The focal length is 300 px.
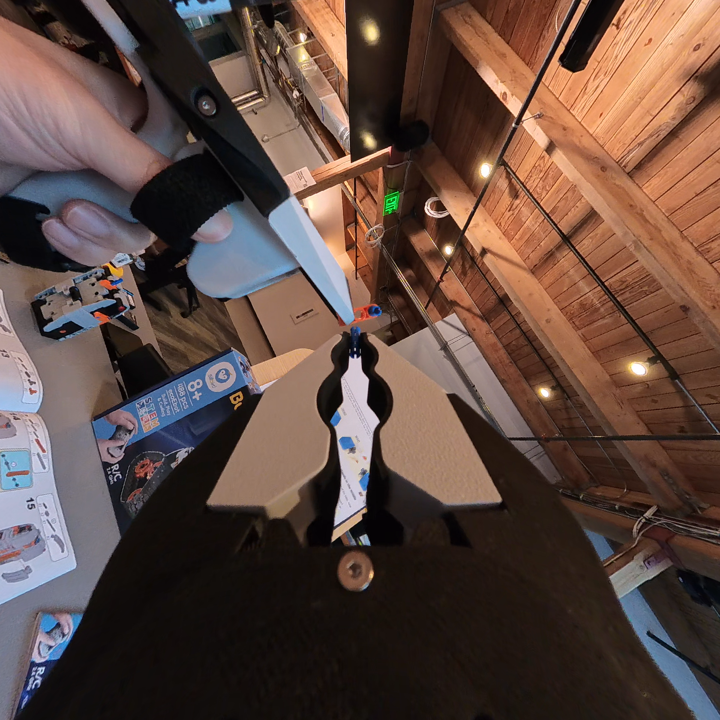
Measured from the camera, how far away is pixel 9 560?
0.274 metres

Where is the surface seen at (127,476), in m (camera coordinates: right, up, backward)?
(-0.317, -0.158, -0.412)

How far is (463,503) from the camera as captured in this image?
0.064m

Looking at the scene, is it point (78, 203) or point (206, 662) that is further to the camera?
point (78, 203)

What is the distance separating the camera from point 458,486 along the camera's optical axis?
2.66 inches

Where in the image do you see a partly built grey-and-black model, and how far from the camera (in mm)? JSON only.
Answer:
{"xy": [83, 308], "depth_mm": 424}

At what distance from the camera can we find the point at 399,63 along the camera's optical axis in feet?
9.016

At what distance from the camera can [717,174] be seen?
5.535ft

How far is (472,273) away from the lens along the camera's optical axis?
421.0 centimetres

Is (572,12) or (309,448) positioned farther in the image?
(572,12)

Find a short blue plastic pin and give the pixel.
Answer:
[355,342]

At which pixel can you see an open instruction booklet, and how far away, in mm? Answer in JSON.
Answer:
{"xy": [27, 495], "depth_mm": 312}

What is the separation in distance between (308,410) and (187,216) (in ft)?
0.297

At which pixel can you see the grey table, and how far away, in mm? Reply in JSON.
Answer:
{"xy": [78, 389], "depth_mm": 442}

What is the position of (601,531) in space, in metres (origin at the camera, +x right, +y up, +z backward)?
(2.590, -1.843, -3.237)

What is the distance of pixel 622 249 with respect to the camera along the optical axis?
7.567 feet

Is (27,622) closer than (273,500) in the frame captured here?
No

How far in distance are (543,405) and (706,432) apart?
1.747 m

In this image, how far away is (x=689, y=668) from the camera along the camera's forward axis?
3.416 meters

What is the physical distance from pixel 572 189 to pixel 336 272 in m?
3.174

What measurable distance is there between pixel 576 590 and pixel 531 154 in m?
3.465
